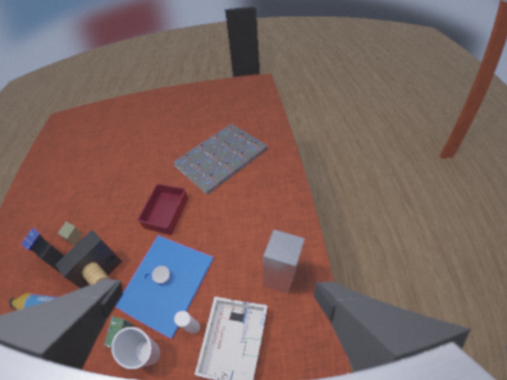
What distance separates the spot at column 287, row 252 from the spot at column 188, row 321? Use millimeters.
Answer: 208 mm
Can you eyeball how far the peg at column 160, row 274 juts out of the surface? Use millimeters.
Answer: 23 mm
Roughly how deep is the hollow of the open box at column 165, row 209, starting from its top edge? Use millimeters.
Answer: 33 mm
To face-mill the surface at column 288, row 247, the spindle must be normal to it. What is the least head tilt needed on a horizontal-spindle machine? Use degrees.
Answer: 90°
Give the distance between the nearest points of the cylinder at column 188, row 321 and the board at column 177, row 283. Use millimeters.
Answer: 14 mm
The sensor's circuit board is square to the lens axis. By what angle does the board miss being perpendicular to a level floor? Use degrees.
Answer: 52°
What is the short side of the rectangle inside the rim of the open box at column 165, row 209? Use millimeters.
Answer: 82 mm
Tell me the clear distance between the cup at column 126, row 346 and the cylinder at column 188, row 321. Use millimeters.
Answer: 59 mm
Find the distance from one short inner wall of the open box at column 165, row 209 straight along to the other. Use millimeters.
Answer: 114 mm
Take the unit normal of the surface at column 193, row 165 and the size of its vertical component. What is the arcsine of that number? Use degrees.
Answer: 90°
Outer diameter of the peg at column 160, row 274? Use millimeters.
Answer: 39 mm
